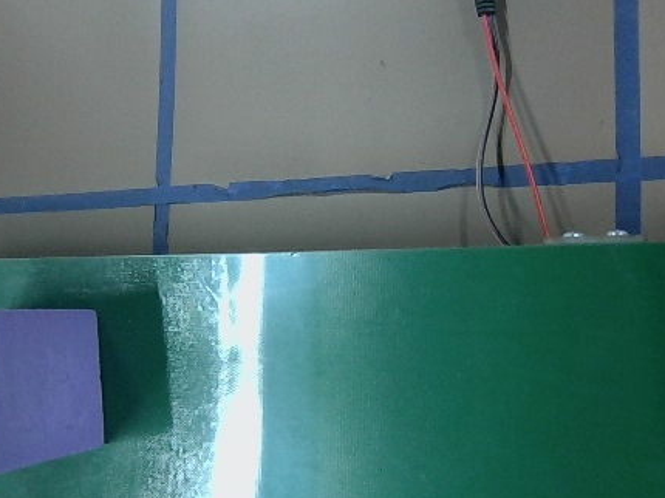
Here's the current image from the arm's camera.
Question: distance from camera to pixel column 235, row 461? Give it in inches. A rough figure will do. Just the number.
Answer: 11

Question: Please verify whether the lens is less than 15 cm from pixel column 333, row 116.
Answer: No

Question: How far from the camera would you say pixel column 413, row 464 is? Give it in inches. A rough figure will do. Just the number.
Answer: 10

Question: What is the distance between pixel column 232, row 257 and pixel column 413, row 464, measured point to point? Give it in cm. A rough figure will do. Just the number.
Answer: 11

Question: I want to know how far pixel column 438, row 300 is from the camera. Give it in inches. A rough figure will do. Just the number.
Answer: 10

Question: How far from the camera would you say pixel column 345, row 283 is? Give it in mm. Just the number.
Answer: 272

